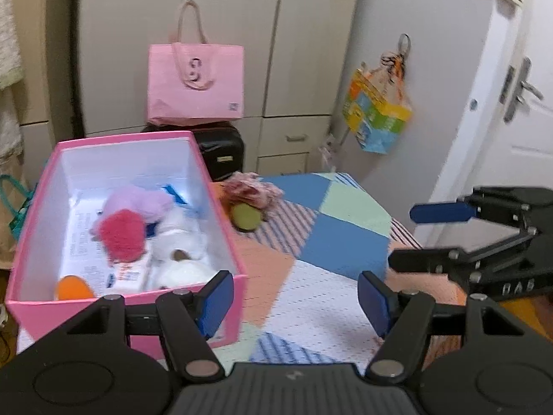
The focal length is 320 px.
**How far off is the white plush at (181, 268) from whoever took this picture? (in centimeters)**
25.7 cm.

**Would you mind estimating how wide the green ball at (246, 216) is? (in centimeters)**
4.6 cm.

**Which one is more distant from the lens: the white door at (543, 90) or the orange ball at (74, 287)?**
The white door.

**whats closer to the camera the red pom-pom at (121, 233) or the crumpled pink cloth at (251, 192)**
The red pom-pom.

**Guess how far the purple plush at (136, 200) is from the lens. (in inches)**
14.1 in.

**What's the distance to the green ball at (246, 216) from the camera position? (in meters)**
0.431 m.

